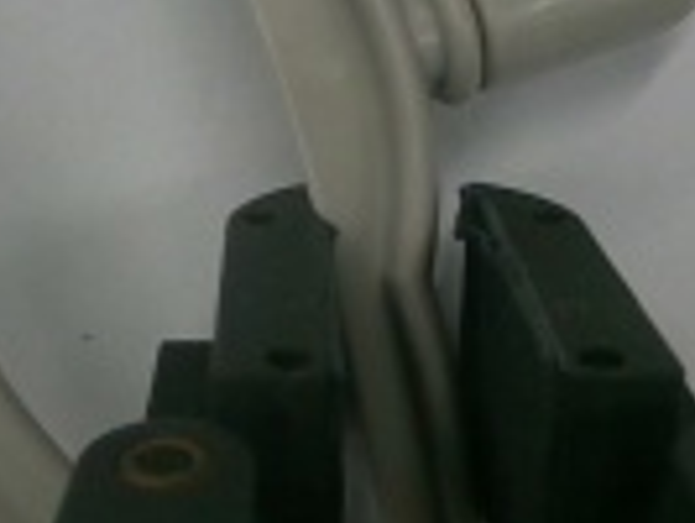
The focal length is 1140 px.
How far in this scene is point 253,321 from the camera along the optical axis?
0.247ft

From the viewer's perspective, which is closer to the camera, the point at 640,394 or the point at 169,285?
the point at 640,394

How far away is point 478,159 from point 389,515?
38 millimetres

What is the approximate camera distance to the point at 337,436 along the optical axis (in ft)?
0.23

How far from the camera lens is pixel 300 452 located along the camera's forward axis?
0.07 metres

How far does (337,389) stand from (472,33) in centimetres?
3.3

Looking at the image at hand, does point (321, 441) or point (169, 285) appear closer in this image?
point (321, 441)

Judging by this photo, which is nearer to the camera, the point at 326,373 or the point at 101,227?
the point at 326,373

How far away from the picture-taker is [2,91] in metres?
0.11

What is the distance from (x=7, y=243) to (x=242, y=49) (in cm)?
3.0

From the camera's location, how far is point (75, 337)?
11.2 cm

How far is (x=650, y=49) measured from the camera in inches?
4.67

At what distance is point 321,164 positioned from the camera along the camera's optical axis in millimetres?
90

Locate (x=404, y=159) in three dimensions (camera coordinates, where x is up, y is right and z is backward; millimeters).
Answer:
(8, 4, -89)

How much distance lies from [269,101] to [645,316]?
0.165 feet

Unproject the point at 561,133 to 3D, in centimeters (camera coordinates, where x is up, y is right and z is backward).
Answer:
(1.3, 2.2, -11.7)

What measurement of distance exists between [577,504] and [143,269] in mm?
54

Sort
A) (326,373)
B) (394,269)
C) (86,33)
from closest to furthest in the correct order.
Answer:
(326,373), (394,269), (86,33)

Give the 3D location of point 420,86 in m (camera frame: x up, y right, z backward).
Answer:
(0.014, 0.006, -0.089)

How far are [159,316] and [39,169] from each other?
19 mm

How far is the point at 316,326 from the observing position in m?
0.07

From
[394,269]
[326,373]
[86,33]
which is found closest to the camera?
[326,373]

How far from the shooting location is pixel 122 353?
0.11 metres
